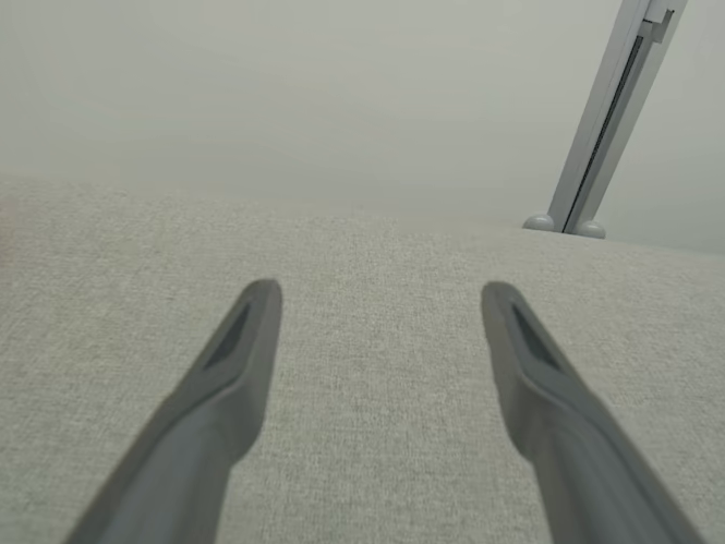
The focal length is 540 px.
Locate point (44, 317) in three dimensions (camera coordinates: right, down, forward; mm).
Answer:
(-141, 20, 247)

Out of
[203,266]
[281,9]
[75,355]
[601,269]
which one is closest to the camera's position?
[75,355]

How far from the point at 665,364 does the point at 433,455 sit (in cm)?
14.0

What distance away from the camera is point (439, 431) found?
212 mm

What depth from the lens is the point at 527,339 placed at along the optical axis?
0.089 m

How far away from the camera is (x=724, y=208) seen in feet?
2.187

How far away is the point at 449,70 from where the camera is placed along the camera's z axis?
598 millimetres

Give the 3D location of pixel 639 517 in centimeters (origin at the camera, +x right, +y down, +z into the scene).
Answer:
(3.2, 2.9, 6.0)

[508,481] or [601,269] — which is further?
[601,269]

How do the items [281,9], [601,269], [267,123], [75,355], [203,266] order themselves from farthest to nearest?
1. [267,123]
2. [281,9]
3. [601,269]
4. [203,266]
5. [75,355]

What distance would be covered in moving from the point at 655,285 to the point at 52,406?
13.00 inches

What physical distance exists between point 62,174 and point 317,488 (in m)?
0.665

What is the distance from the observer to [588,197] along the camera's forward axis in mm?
681

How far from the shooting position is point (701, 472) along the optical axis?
0.206 meters

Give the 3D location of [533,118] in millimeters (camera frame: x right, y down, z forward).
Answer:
(204, -183, 620)

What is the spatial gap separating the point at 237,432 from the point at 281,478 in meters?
0.120

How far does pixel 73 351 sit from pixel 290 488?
0.371 ft

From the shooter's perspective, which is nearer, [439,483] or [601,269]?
[439,483]

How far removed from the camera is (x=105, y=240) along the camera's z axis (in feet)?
1.007

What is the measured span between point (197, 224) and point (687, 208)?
2.062 feet

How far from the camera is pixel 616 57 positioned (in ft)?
1.897

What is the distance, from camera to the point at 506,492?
0.630ft

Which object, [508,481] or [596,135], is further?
[596,135]
